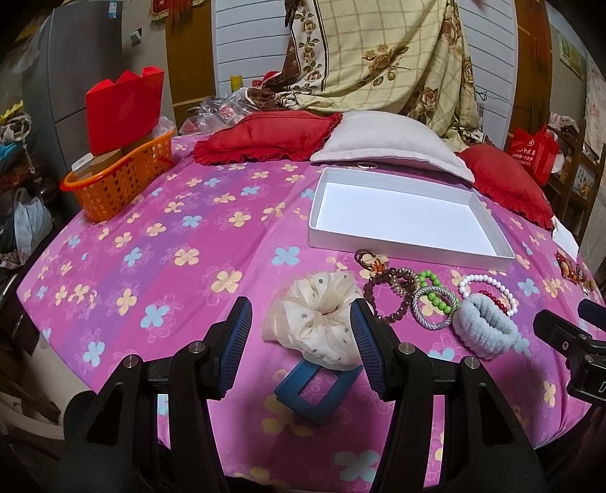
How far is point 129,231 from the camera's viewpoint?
1.163 ft

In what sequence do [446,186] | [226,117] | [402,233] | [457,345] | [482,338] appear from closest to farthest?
[482,338], [457,345], [402,233], [446,186], [226,117]

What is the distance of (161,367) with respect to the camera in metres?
0.07

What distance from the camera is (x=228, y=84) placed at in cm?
102.6

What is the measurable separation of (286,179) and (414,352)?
1.466 feet

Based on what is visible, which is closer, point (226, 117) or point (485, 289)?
point (485, 289)

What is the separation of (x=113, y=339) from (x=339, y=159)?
54.7 centimetres

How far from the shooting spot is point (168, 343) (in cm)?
20.7

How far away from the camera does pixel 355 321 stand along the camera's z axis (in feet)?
0.35

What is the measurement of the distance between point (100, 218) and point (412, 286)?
59.5 centimetres

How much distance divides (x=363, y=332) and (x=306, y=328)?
0.08 m

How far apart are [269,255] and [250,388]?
172 millimetres

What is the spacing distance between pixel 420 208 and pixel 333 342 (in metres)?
0.34

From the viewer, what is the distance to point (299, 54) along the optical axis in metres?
0.79

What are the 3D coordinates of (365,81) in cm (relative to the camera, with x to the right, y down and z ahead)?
(29.3, -74.3, 81.9)

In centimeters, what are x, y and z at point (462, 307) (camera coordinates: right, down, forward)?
(16.5, 6.0, 19.0)

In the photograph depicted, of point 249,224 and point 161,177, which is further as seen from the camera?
point 161,177

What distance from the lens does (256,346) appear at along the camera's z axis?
0.21 metres

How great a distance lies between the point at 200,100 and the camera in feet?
3.58

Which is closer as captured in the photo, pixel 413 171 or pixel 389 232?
pixel 389 232

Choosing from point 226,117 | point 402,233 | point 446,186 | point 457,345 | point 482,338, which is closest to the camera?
point 482,338

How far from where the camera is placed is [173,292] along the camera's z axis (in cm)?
25.9

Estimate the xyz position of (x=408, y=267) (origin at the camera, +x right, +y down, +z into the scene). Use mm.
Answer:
(143, 25, 286)
